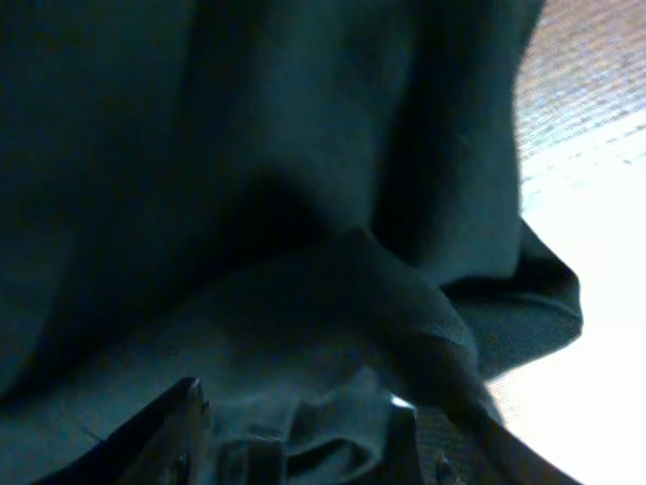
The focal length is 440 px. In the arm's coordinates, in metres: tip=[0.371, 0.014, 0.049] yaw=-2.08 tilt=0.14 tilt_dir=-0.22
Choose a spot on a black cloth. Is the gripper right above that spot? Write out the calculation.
Black cloth: at (154, 202)
Spot straight below the gripper: (318, 299)
Gap right in the picture ~ -0.053 m
Gap up in the picture ~ 0.033 m
Picture right, in the arm's axes = (cos(yaw), sin(yaw)) = (cos(-2.08), sin(-2.08)) = (-0.487, -0.873)
Picture up, in the arm's axes = (-sin(yaw), cos(yaw)) = (0.873, -0.487)
Move = gap right * picture right + gap up * picture up = -0.053 * (-0.487, -0.873) + 0.033 * (0.873, -0.487) = (0.055, 0.030) m
Goal = tip + move = (0.371, 0.014) + (0.055, 0.030) = (0.426, 0.044) m
Length of the move = sqrt(0.055**2 + 0.030**2) = 0.063 m
Lined up (within 0.02 m)? 0.063 >= 0.02, so no
